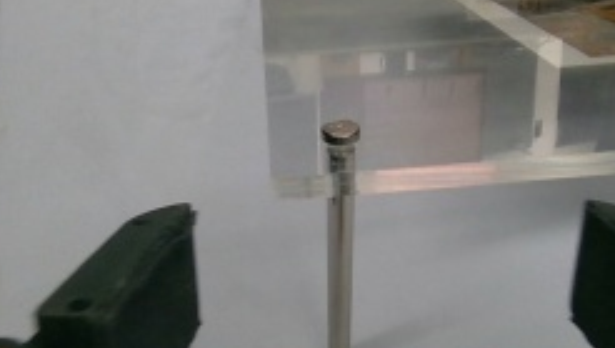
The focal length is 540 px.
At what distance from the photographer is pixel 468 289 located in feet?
0.525

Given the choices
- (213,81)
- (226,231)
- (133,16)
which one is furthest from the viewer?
(133,16)

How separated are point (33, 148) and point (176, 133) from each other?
5.4 centimetres

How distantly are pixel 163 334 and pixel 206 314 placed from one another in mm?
78

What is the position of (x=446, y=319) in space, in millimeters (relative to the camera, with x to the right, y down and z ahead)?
(40, 42, 153)

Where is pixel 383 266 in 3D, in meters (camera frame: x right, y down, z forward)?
(0.024, 0.029, 0.167)

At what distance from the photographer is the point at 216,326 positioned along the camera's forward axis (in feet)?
0.506

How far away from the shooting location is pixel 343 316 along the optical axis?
0.437ft

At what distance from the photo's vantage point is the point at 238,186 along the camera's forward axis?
0.641 ft

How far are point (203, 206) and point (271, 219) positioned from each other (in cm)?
2.4

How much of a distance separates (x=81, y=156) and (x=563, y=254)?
6.91 inches

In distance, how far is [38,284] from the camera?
0.553 ft

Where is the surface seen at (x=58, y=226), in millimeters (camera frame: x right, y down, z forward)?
(-84, 18, 185)

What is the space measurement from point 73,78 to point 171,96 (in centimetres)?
4.7

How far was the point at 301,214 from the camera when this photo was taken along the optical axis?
0.184m

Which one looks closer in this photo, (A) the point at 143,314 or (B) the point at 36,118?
(A) the point at 143,314

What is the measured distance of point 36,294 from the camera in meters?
0.166

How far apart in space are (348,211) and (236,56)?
156mm

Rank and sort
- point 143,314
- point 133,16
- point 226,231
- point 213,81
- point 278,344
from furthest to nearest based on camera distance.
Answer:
point 133,16 → point 213,81 → point 226,231 → point 278,344 → point 143,314

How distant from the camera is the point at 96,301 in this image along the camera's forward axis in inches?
2.65

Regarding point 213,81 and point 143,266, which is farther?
point 213,81

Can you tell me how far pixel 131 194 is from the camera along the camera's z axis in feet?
0.639
